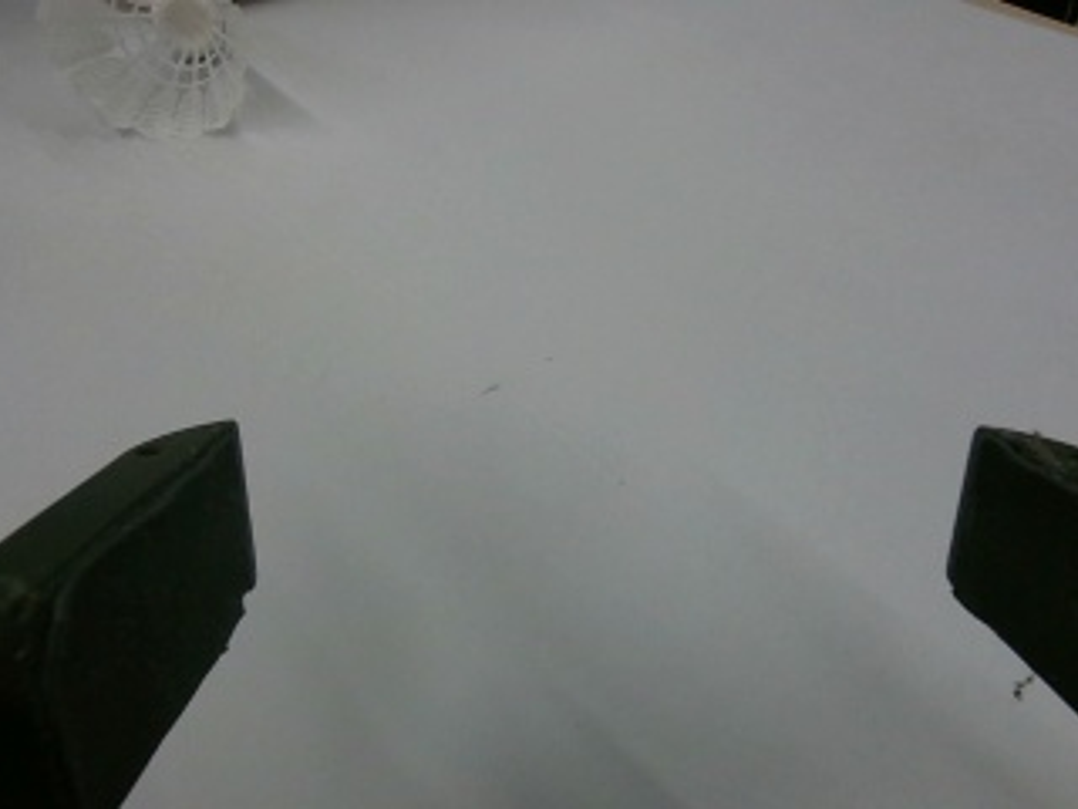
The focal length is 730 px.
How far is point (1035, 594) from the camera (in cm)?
8.2
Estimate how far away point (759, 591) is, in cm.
15.6
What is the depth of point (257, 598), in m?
0.15
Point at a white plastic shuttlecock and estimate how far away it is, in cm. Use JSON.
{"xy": [143, 52], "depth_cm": 26.7}
